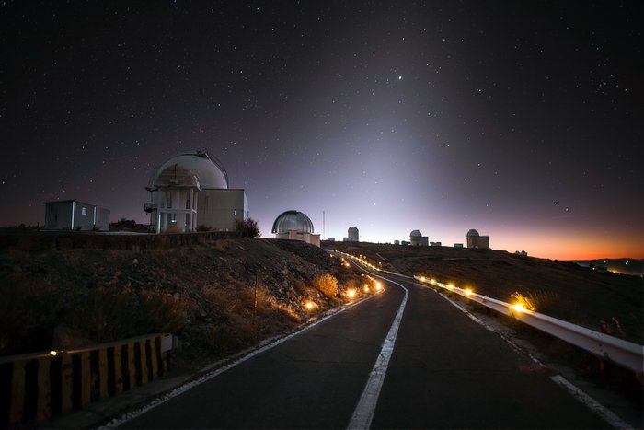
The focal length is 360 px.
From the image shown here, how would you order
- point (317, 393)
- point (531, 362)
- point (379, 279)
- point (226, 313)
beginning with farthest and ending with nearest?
point (379, 279), point (226, 313), point (531, 362), point (317, 393)

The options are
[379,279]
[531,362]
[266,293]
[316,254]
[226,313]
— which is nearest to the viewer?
[531,362]

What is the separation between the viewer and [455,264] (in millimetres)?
67062

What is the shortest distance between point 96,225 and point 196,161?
1153cm

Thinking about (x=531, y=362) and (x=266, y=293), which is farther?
(x=266, y=293)

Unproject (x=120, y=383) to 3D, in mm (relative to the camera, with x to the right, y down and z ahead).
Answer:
(-2811, 2354, 5027)

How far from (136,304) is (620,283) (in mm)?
74977

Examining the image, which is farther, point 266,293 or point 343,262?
point 343,262

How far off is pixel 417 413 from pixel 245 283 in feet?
36.7

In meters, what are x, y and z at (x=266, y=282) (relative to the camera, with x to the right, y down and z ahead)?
(-2.49, 3.01, 16.09)

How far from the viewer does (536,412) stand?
13.7 ft

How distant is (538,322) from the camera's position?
829 centimetres

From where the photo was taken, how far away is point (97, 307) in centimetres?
578

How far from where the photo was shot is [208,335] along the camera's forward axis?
750 cm

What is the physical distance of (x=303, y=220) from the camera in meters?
61.2

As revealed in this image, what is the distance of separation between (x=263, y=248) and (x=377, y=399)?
60.5 ft

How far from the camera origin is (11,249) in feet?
30.6

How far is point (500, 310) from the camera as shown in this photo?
1204 cm

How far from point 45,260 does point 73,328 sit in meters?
4.47

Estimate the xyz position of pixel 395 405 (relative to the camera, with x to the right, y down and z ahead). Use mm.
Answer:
(893, 2326, 4391)

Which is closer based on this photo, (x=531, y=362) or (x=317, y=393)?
(x=317, y=393)

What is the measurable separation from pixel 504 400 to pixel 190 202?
105 ft

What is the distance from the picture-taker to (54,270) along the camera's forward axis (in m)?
8.33
